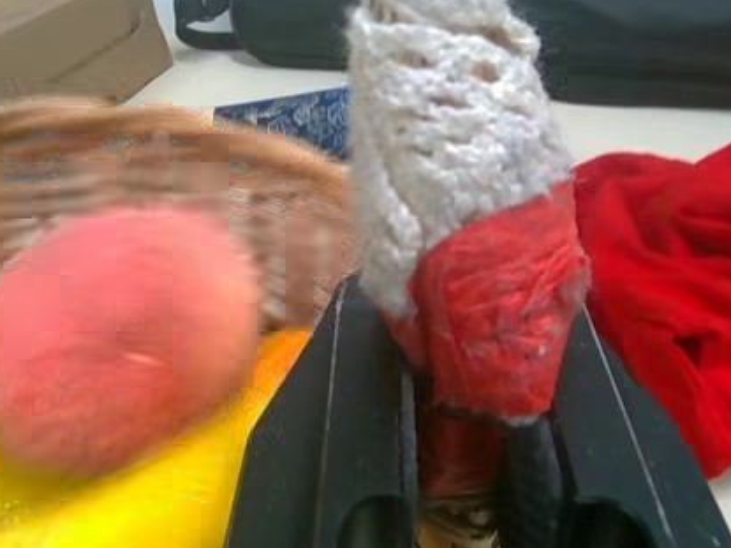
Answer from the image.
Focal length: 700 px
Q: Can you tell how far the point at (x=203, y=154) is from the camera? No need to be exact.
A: Around 189mm.
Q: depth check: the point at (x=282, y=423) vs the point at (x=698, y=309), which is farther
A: The point at (x=698, y=309).
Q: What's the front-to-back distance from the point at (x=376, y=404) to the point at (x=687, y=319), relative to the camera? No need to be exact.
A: Around 178mm.
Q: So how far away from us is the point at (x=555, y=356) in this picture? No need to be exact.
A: Around 61mm.
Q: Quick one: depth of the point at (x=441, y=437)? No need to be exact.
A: Around 68mm.
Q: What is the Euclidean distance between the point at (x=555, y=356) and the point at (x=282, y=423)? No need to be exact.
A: Around 25mm.
